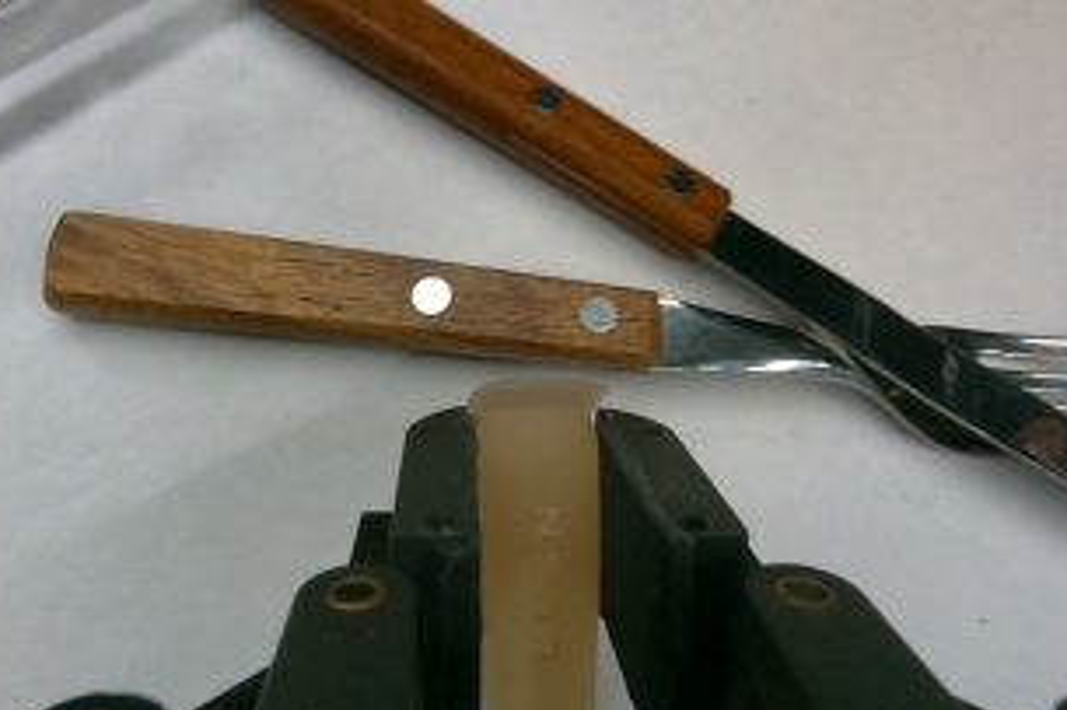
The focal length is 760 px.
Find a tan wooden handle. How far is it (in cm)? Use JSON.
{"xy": [134, 271], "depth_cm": 11.9}
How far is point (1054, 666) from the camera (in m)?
0.128
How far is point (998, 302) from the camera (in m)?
0.144
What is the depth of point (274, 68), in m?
0.140
